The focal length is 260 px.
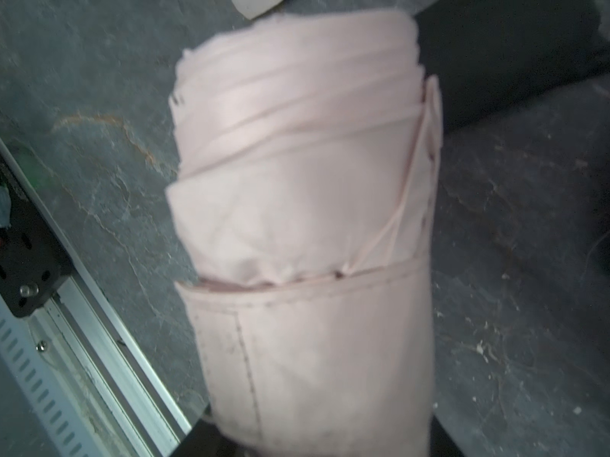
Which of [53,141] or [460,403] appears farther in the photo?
[53,141]

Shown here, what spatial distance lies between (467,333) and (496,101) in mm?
141

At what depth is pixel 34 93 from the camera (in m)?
0.24

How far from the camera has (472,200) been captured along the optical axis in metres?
0.17

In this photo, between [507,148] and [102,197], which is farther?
[102,197]

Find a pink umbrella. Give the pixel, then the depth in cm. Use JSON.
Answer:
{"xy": [300, 138], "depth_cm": 4.5}

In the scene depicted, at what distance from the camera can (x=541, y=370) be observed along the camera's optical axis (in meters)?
0.16

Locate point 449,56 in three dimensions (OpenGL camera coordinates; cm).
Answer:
(8.3, 9.2, -14.2)

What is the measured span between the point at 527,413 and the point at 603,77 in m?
0.20

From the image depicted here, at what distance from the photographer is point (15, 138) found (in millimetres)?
246

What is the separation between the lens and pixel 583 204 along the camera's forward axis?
15.6 cm

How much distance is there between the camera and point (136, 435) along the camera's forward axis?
23.0cm

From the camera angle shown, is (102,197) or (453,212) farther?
(102,197)

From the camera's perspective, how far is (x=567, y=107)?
0.15 m

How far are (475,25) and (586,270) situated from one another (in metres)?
0.15

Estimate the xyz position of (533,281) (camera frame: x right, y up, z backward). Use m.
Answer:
(0.149, -0.032, -0.163)

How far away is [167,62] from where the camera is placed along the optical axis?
0.21 metres

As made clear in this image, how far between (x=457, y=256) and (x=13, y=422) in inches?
16.48
